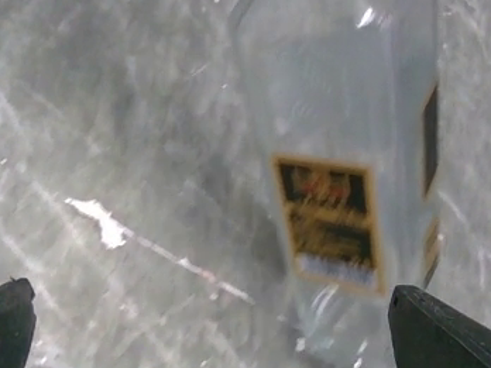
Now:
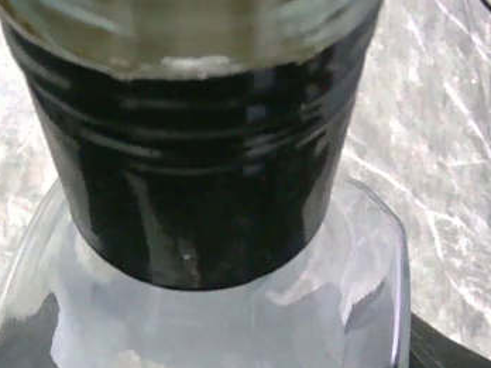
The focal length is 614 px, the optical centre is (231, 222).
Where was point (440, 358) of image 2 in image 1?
on the gripper
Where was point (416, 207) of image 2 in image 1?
[472, 240]
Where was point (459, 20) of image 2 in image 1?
out of view
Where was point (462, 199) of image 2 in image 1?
out of view
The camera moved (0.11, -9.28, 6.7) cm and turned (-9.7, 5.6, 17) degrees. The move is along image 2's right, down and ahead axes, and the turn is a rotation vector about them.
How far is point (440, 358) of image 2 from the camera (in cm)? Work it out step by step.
Same point in image 1: it moves with the camera, so can't triangulate
Depth by eye ~ 9.5 cm
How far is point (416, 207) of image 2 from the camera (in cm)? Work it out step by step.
Same point in image 1: (472, 240)
Lens distortion: small
Without the rotation = (472, 240) rotated by (9.7, -5.6, -17) degrees = (389, 76)
Shift in y = 76 - 207 = -131 px
Pixels from centre = 76 - 222 = -146 px
Depth = (focal length * move down - pixels from centre * move ahead) / shift = (614 * (-9.28) - (-146) * 6.7) / (-131) = (-5697.92 - (-978.2)) / (-131) = -4719.72 / (-131) = 36.0 cm
